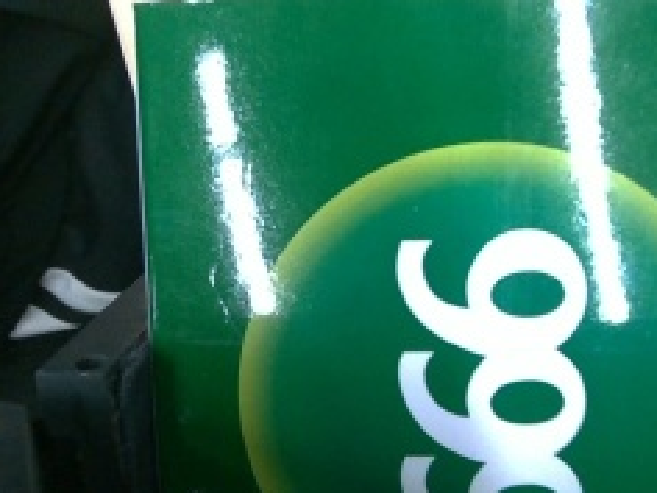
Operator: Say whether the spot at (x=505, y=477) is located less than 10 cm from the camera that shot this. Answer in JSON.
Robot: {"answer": true}
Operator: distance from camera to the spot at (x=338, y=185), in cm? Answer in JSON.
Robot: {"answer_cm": 6.6}
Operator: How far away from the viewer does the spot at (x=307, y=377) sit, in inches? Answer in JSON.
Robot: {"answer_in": 2.7}
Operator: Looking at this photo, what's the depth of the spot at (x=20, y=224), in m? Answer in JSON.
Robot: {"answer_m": 0.326}
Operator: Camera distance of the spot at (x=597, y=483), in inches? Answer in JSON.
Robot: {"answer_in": 2.6}
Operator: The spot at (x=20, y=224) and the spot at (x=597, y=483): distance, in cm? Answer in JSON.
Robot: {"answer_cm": 32.0}
